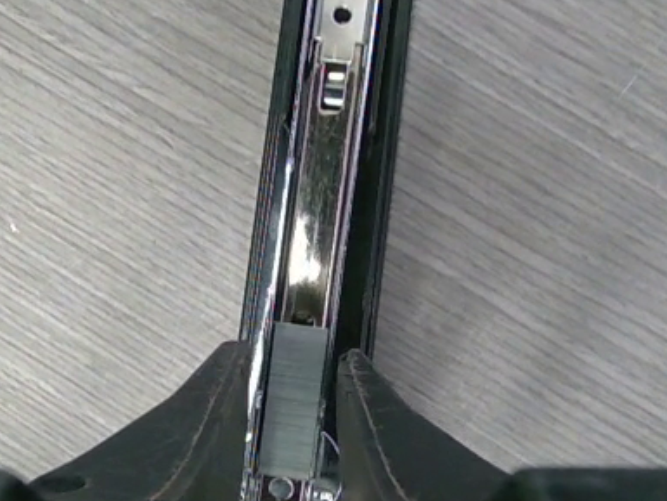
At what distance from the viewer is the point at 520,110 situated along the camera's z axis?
17.6cm

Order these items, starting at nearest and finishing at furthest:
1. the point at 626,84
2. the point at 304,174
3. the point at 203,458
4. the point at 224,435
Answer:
the point at 203,458, the point at 224,435, the point at 304,174, the point at 626,84

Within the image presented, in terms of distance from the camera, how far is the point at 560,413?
0.587 ft

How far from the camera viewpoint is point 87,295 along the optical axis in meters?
0.183

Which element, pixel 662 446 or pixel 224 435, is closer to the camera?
pixel 224 435

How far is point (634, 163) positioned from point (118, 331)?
14.3 cm

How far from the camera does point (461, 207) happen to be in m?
0.178

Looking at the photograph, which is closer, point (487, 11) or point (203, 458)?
point (203, 458)

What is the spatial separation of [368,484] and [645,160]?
13.0cm

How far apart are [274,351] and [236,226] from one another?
1.77 inches

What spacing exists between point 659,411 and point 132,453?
14.6 centimetres

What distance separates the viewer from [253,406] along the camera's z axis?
14.7 cm

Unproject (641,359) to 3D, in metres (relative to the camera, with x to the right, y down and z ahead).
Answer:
(0.080, 0.028, 0.178)

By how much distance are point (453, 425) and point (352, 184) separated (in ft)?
0.241

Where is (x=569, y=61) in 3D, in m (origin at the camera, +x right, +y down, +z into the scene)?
(0.059, -0.047, 0.175)

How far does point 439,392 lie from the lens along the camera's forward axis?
18.0cm

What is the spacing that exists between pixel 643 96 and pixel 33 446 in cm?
18.8

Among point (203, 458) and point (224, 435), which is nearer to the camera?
point (203, 458)

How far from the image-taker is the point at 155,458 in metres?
0.082

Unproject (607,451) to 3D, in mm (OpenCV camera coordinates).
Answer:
(72, 53, 179)

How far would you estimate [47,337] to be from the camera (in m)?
0.184

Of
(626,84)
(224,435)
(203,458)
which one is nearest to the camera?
(203,458)

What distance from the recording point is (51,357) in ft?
0.604
